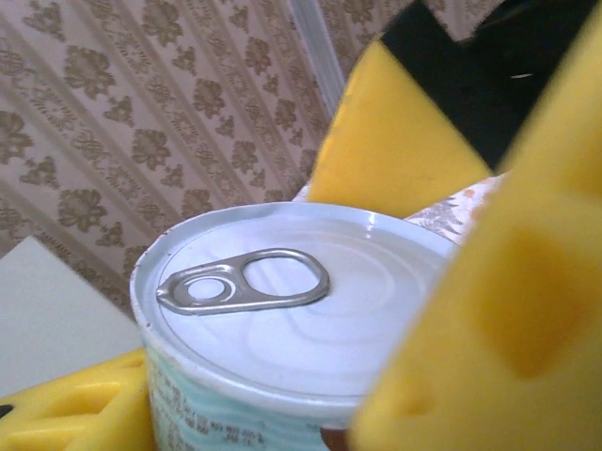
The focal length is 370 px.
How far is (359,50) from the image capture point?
2.484 ft

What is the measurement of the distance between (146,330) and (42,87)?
0.561 metres

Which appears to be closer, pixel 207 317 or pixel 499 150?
pixel 207 317

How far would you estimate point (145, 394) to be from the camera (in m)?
0.067

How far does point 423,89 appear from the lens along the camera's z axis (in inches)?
4.35

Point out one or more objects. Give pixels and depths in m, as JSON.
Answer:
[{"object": "pale-blue-labelled can", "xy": [283, 301], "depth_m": 0.066}]

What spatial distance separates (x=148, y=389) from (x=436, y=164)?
0.331 ft

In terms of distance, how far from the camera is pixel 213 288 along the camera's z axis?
0.068m

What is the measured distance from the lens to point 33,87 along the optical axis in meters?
0.467

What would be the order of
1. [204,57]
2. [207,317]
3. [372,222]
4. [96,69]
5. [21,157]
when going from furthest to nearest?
[204,57], [96,69], [21,157], [372,222], [207,317]

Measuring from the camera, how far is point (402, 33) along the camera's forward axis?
0.346ft

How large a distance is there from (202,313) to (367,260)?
3.6 centimetres

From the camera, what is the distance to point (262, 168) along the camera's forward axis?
2.571 ft

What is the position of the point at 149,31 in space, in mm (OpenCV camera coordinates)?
(-236, -297, 552)

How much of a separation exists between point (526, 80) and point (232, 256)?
0.325 feet

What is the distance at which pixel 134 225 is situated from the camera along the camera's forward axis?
0.606 metres

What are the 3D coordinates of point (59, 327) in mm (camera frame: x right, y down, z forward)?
(-184, 76, 272)

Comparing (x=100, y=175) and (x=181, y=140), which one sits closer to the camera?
(x=100, y=175)
